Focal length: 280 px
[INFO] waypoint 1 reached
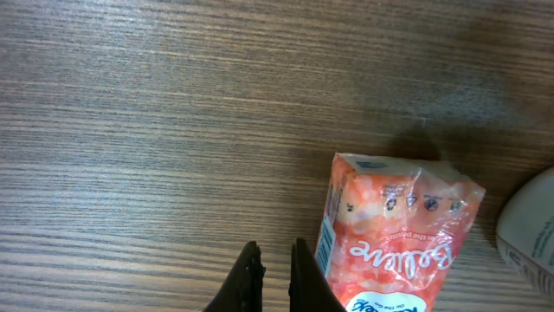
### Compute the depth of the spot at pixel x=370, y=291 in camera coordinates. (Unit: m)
0.115

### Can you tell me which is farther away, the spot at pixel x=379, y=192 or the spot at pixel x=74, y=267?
spot at pixel x=74, y=267

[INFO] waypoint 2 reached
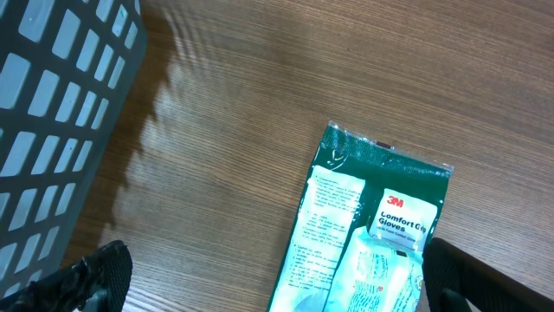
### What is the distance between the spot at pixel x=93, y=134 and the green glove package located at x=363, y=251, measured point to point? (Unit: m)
0.249

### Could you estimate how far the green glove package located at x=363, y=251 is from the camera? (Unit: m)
0.240

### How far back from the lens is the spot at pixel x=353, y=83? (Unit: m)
0.291

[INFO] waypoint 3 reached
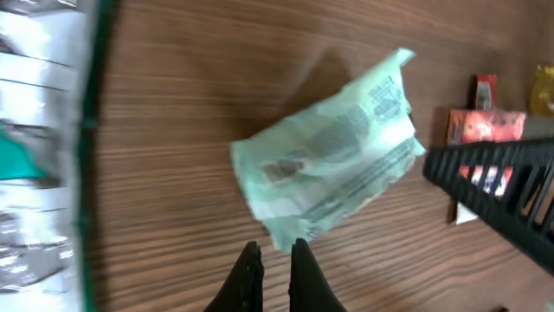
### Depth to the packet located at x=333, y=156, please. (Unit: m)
0.161

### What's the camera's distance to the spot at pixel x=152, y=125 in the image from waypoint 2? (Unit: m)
0.281

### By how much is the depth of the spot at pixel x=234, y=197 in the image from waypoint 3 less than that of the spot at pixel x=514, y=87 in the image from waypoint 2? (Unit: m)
0.131

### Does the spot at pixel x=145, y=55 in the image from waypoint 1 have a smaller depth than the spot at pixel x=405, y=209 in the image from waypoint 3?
yes

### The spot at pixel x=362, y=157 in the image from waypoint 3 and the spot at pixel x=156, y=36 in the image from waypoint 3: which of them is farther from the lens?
spot at pixel x=362, y=157 in the image from waypoint 3

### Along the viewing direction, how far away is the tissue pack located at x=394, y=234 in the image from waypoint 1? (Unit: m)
0.105

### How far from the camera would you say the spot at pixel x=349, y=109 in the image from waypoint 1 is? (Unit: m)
0.116

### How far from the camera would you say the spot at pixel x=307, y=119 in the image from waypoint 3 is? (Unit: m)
0.163

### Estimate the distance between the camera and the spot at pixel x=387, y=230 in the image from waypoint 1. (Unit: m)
0.104

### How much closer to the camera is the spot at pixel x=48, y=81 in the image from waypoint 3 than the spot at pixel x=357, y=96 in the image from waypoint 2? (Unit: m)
0.187

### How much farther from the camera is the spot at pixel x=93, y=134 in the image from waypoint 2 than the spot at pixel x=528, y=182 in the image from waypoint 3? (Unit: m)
0.122

